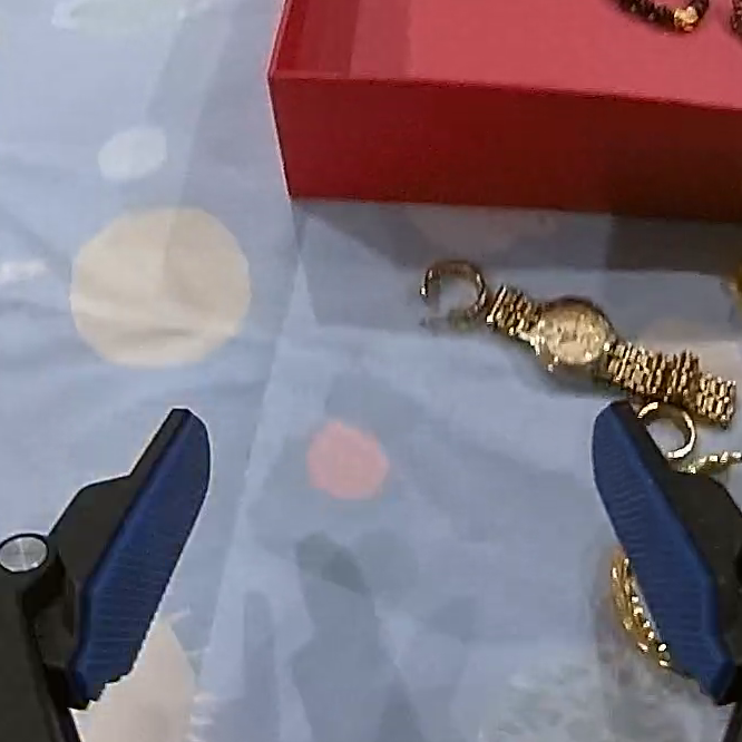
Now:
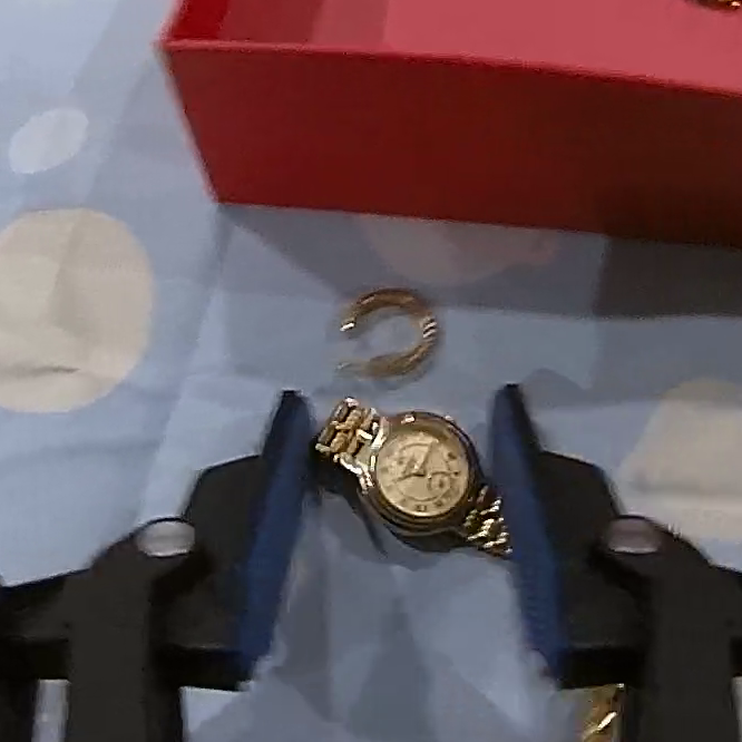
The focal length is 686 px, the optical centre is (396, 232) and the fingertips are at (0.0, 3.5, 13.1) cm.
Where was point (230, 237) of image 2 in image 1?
[305, 226]
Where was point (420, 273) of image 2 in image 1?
[459, 247]
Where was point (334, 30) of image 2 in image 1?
[367, 60]
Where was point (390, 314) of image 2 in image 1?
[453, 279]
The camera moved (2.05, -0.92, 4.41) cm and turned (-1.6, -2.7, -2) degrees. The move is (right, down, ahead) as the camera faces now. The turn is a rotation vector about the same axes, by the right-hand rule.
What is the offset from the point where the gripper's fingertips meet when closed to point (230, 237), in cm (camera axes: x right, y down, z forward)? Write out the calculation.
Match in image 1: (305, 226)
Lens distortion: small
Corrected for the turn = (305, 226) rotated by (1.6, 2.7, 2) degrees = (338, 204)
Shift in x = 338 − 230 = 108 px
Pixels from centre = 338 − 396 = -58 px
Depth = (focal length × move right − pixels from centre × move ahead) ÷ shift = (686 × 2.05 − (-58) × 4.41) ÷ 108 = (1406.3 − (-255.78)) ÷ 108 = 1662.08 ÷ 108 = 15.4 cm
Right of the camera = (x − centre x) × depth ÷ focal length = (230 − 396) × 15.4 ÷ 686 = -3.7 cm
Down from the camera = (y − centre y) × depth ÷ focal length = (237 − 232) × 15.4 ÷ 686 = 0.1 cm
From the fingertips = (right, down, depth) − fingertips = (-3.7, 0.1, 15.4) − (0.0, 3.5, 13.1) = (-3.7, -3.4, 2.3) cm
Between the fingers? no
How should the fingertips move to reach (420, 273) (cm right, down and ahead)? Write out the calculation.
Match in image 1: (459, 247)
Lens distortion: small
Corrected for the turn = (459, 247) rotated by (1.6, 2.7, 2) degrees = (492, 231)
Shift in x = 492 − 420 = 72 px
Pixels from centre = 492 − 396 = 96 px
Depth = (focal length × move right − pixels from centre × move ahead) ÷ shift = (686 × 2.05 − 96 × 4.41) ÷ 72 = (1406.3 − 423.36) ÷ 72 = 982.94 ÷ 72 = 13.7 cm
Right of the camera = (x − centre x) × depth ÷ focal length = (420 − 396) × 13.7 ÷ 686 = 0.5 cm
Down from the camera = (y − centre y) × depth ÷ focal length = (273 − 232) × 13.7 ÷ 686 = 0.8 cm
From the fingertips = (right, down, depth) − fingertips = (0.5, 0.8, 13.7) − (0.0, 3.5, 13.1) = (0.5, -2.7, 0.6) cm
Between the fingers? no
